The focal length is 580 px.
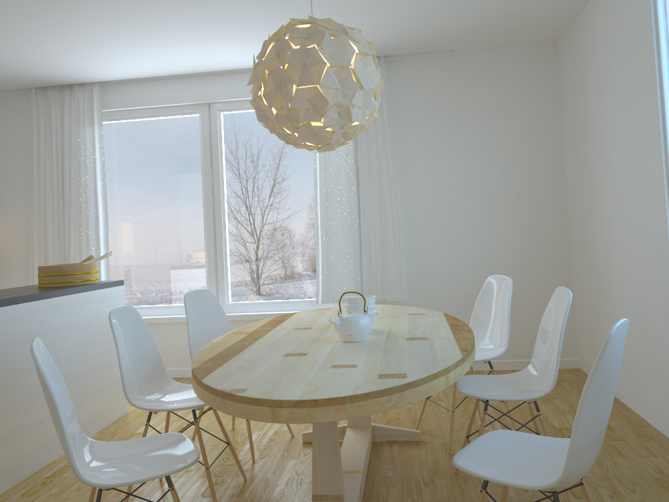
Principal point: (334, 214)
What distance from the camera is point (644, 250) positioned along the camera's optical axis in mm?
3296

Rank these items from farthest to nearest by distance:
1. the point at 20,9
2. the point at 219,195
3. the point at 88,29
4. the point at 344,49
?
the point at 219,195 → the point at 88,29 → the point at 20,9 → the point at 344,49

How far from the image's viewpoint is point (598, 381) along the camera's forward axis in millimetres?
1526

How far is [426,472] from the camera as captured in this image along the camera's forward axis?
2.83 meters

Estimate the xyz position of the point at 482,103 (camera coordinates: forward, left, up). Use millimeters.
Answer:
(4922, -1260, 944)

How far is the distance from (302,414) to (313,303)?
350 centimetres

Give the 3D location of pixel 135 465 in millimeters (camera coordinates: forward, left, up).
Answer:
(1936, 666, -841)

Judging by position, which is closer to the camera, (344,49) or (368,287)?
(344,49)

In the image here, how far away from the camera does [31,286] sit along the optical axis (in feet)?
12.9

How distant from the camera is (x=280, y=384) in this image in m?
1.80

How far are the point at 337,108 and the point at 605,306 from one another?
8.64 feet

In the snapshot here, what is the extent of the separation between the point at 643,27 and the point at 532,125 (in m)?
1.75

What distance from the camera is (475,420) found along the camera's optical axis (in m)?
3.57

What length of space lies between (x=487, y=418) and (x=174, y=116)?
371 centimetres

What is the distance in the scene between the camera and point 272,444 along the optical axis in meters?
3.33

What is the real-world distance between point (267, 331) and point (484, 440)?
4.18ft

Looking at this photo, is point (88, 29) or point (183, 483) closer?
point (183, 483)

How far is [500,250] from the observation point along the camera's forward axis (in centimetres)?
486

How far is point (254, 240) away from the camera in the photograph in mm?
5226

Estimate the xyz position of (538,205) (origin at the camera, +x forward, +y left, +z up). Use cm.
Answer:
(484, -170, 7)

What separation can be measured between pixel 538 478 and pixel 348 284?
3263mm

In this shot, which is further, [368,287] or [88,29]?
[368,287]

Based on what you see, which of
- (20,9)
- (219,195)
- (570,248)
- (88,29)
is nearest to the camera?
(20,9)
